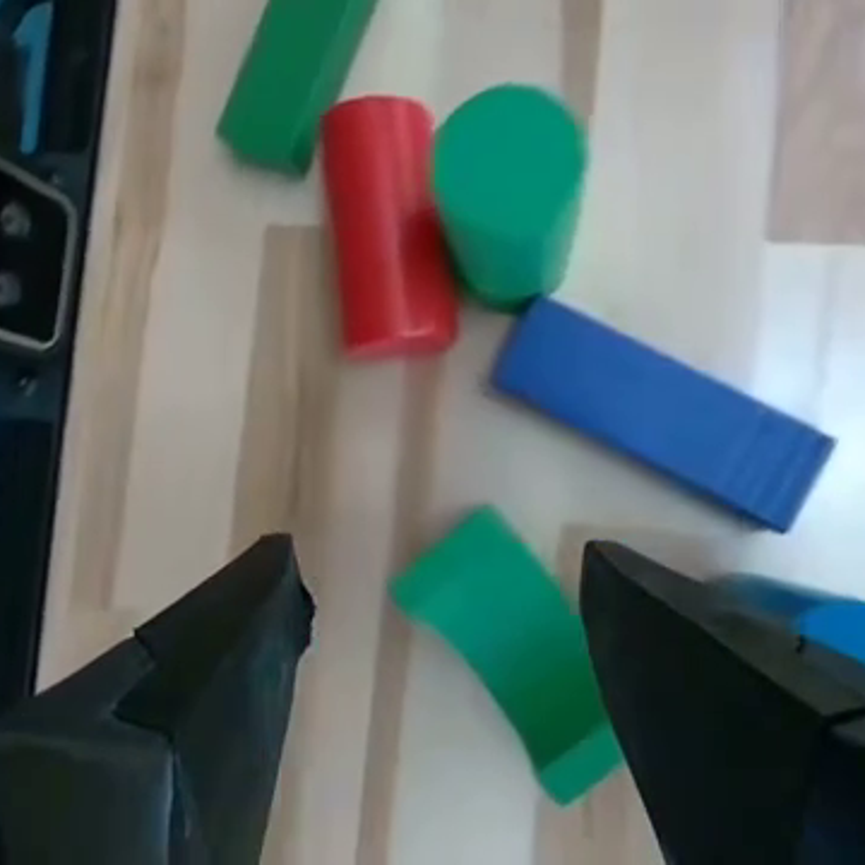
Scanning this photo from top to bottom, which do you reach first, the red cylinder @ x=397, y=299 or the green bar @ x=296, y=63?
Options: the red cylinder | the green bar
the green bar
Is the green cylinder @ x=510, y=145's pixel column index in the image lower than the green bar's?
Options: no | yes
no
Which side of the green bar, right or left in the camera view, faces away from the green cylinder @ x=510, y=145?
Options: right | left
left
